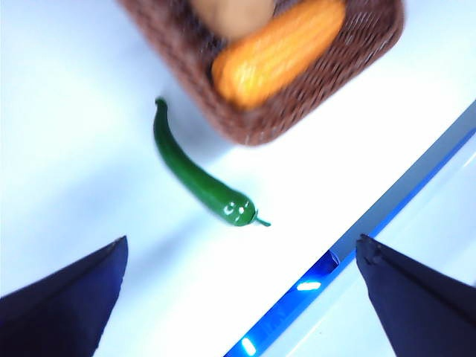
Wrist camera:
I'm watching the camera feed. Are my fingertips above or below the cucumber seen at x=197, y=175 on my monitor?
Below

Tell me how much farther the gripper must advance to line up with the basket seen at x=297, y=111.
15.1 cm

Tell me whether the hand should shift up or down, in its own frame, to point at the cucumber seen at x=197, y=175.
Down

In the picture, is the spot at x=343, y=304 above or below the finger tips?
Below

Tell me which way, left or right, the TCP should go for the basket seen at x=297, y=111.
Right

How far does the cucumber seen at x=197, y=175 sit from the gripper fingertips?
18.3 cm

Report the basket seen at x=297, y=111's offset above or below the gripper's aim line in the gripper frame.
Up 2.8 cm

